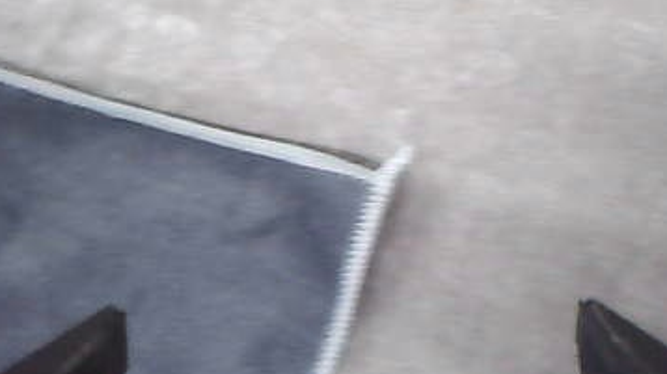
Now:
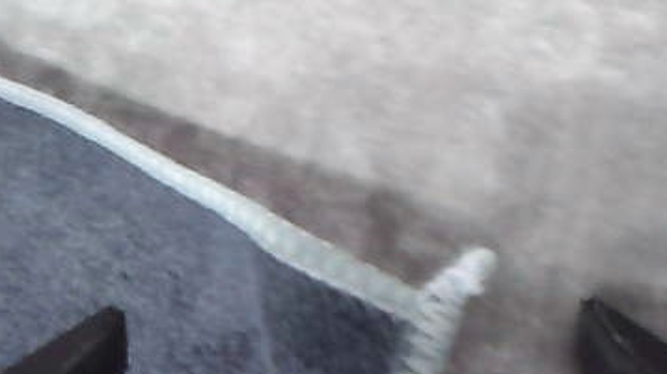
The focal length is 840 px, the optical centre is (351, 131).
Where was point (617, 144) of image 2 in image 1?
[451, 122]
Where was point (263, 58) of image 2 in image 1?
[278, 94]
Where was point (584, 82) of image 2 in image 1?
[437, 100]
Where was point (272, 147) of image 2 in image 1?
[284, 134]
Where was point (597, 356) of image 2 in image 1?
on the gripper
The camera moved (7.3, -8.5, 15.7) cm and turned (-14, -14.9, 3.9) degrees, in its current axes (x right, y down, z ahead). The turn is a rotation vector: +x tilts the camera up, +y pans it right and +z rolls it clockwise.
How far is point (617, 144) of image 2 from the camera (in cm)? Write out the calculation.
In image 1: (451, 122)
Lens distortion: small
Corrected for the turn = (451, 122) rotated by (14, 14.9, -3.9) degrees = (686, -113)
Parallax in y = -113 - 144 = -257 px
Pixels from centre = -113 - 131 = -244 px
Depth = (focal length · move down - pixels from centre · move ahead) / parallax = (840 · (-8.5) - (-244) · 15.7) / (-257) = (-7140 - (-3830.8)) / (-257) = -3309.2 / (-257) = 12.9 cm
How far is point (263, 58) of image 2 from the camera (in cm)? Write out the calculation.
In image 1: (278, 94)
Lens distortion: small
Corrected for the turn = (278, 94) rotated by (14, 14.9, -3.9) degrees = (491, -123)
Parallax in x = 491 - 263 = 228 px
Pixels from centre = 491 - 351 = 140 px
Depth = (focal length · move right - pixels from centre · move ahead) / parallax = (840 · 7.3 - 140 · 15.7) / 228 = (6132 - 2198) / 228 = 3934 / 228 = 17.3 cm
